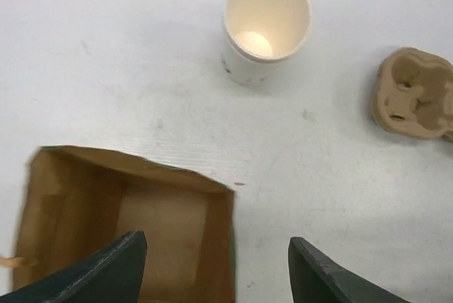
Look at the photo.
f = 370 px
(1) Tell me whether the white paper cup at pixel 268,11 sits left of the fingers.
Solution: No.
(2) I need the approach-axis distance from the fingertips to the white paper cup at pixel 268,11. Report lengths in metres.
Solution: 0.304 m or so.
